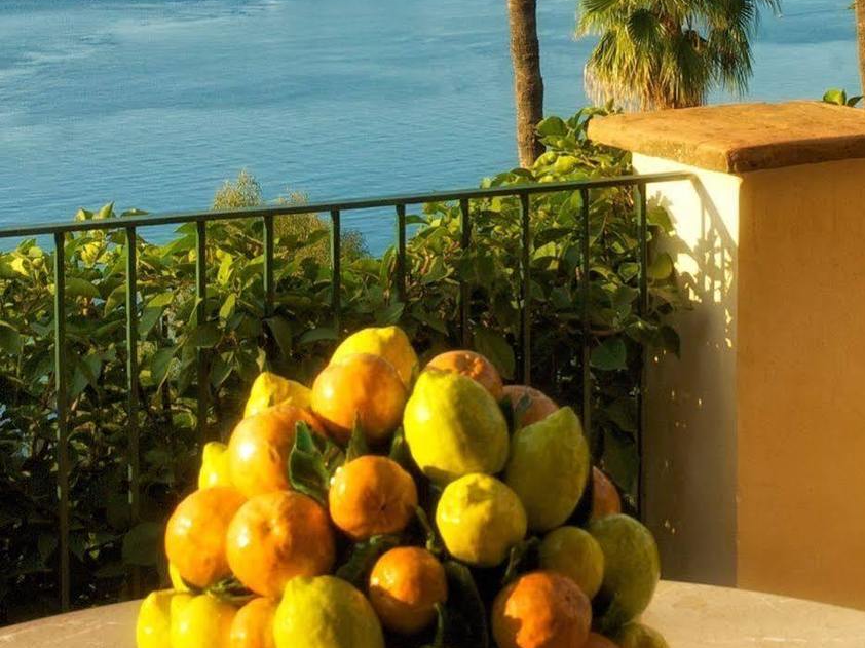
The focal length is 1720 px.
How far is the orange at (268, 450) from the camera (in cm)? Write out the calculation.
Edges: (234, 430), (320, 430)
True span ≈ 6.0 cm
Span in the image = 320 − 234 = 86 px
Distance = focal length × true span ÷ span in the image = 1720 × 6.0 ÷ 86 = 120.0 cm
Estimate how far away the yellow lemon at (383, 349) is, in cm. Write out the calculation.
Edges: (337, 347), (420, 371)
True span ≈ 6.4 cm
Span in the image = √((420 − 337)² + (371 − 347)²) = 86 px
Distance = focal length × true span ÷ span in the image = 1720 × 6.4 ÷ 86 = 128.0 cm
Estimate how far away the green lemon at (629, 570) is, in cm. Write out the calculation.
Edges: (619, 514), (627, 624)
True span ≈ 7.7 cm
Span in the image = √((627 − 619)² + (624 − 514)²) = 110 px
Distance = focal length × true span ÷ span in the image = 1720 × 7.7 ÷ 110 = 120.4 cm
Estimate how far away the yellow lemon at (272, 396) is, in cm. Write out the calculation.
Edges: (246, 400), (310, 393)
True span ≈ 4.8 cm
Span in the image = √((310 − 246)² + (400 − 393)²) = 64 px
Distance = focal length × true span ÷ span in the image = 1720 × 4.8 ÷ 64 = 129.0 cm
